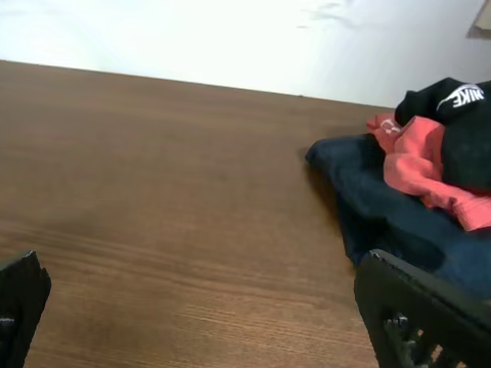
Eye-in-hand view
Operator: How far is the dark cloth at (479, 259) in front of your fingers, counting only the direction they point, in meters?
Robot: 0.133
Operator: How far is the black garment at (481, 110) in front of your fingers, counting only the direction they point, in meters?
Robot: 0.224
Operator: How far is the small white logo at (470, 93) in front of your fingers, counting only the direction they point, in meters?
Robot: 0.248
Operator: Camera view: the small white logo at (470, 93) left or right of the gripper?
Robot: right
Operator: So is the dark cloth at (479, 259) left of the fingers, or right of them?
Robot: right
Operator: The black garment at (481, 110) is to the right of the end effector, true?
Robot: Yes.
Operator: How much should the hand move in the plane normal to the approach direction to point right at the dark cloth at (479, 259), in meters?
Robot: right: 0.211, down: 0.085
